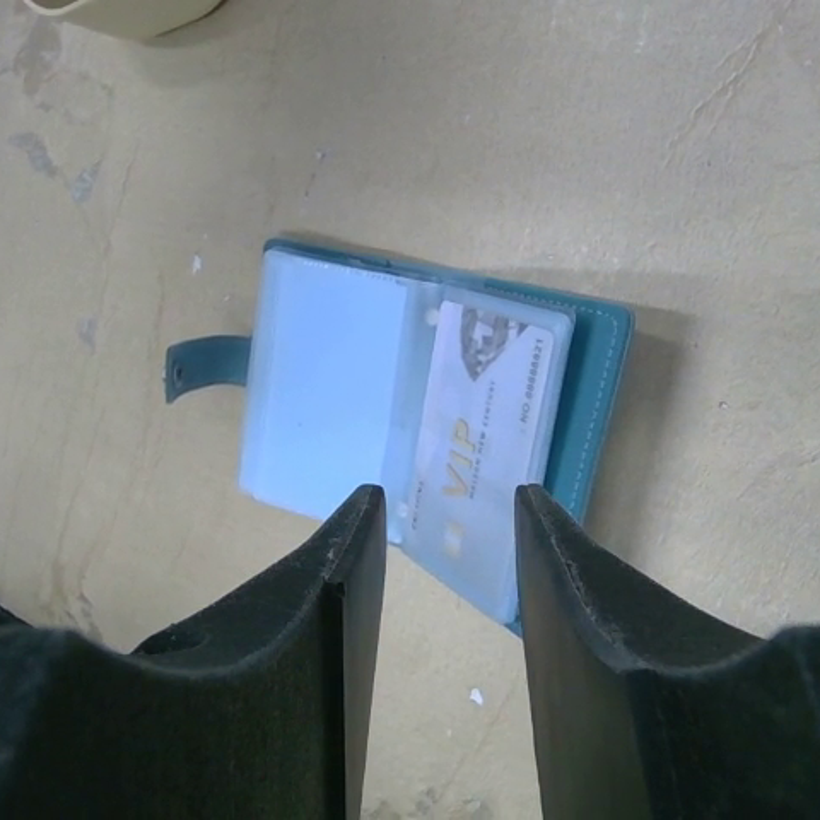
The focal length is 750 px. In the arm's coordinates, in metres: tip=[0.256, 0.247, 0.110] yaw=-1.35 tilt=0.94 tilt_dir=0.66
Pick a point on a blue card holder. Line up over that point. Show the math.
Blue card holder: pixel (316, 385)
Where the gripper would land: (575, 459)
Gap right in the image ≈ -0.105 m
Gap up in the image ≈ 0.020 m
Image right, in the arm's axes = (cos(yaw), sin(yaw)) = (cos(-1.35), sin(-1.35)) = (0.219, -0.976)
Image up, in the arm's axes = (-sin(yaw), cos(yaw)) = (0.976, 0.219)
Move = gap right × image right + gap up × image up = -0.105 × (0.219, -0.976) + 0.020 × (0.976, 0.219) = (-0.003, 0.107) m
New position = tip + move = (0.256, 0.247) + (-0.003, 0.107) = (0.253, 0.354) m
Distance to move = √((-0.003)² + 0.107²) = 0.107 m
Already lined up (within 0.02 m)? 0.107 ≥ 0.02, so no
